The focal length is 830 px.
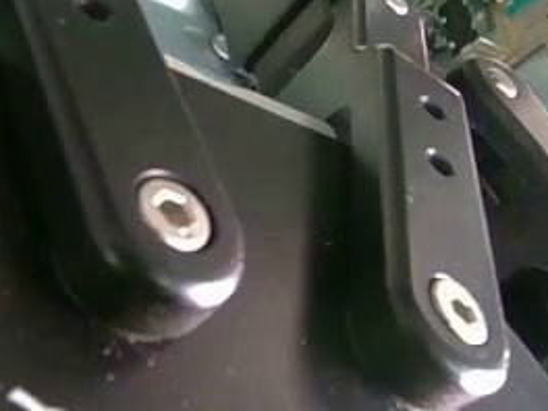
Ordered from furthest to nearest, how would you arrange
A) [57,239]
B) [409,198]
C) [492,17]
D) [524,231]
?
[492,17] → [524,231] → [409,198] → [57,239]

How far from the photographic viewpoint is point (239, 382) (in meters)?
0.076

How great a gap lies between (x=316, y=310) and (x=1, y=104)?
3.9cm

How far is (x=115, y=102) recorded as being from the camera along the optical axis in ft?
0.251

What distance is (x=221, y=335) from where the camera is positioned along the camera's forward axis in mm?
77

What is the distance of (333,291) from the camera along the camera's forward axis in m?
0.091

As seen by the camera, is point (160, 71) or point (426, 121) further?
point (426, 121)

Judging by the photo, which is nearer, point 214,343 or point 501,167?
point 214,343

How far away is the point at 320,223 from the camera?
9.8 cm

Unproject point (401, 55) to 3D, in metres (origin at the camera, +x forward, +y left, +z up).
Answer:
(0.120, -0.017, 0.021)

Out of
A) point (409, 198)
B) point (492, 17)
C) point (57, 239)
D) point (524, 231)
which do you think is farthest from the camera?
point (492, 17)

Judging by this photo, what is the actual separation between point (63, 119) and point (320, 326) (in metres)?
0.034

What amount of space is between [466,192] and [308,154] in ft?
0.064

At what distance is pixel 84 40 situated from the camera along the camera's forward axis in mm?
80

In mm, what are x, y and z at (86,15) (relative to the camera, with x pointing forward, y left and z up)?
(83, 19, 20)

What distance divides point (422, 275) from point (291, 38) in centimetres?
7.1

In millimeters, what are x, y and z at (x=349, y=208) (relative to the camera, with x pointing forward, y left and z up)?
(103, -9, 0)

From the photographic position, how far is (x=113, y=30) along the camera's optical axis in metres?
0.084

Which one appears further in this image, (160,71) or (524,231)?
(524,231)

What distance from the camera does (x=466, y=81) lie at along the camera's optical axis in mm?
143

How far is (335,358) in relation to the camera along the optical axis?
0.280 feet
